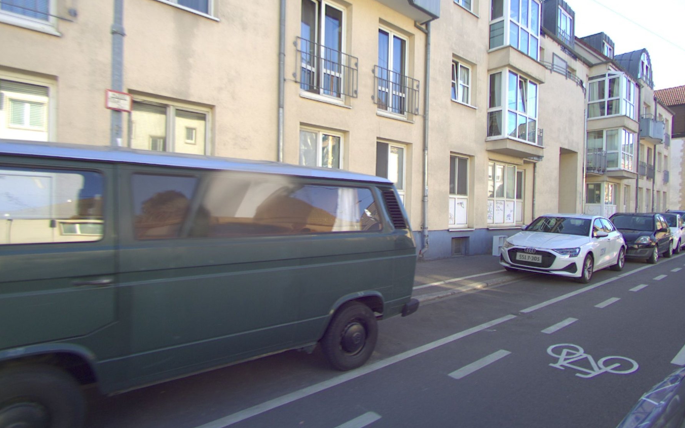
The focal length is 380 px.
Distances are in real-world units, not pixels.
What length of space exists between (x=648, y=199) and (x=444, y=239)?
22603 millimetres

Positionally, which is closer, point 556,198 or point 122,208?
point 122,208

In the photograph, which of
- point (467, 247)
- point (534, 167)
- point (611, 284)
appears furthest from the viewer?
point (534, 167)

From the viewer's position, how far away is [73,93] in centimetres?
518

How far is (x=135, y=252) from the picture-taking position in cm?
243

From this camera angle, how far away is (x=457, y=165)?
11.4 meters

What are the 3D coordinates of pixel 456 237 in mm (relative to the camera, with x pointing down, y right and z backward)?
(682, 3452, -11558)

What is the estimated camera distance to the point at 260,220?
483 centimetres

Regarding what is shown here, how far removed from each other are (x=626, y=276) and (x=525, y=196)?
297 inches

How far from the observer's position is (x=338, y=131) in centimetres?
841

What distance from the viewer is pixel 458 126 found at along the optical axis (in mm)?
11034

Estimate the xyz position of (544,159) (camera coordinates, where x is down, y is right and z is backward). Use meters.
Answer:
(-2.17, 8.31, -15.59)

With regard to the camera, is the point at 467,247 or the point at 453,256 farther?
the point at 467,247

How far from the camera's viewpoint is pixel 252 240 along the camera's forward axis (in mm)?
2917

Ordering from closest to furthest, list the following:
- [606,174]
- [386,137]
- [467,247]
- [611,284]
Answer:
[611,284] < [386,137] < [467,247] < [606,174]

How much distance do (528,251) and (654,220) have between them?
22.8ft

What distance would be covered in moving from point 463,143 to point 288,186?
29.8 feet

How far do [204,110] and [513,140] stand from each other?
30.2 ft

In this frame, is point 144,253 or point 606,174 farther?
point 606,174

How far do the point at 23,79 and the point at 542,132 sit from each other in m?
16.2

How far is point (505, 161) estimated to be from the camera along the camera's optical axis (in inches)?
518

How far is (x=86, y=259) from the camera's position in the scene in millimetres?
2245

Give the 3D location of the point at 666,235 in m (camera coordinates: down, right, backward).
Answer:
(0.66, 10.22, -11.97)
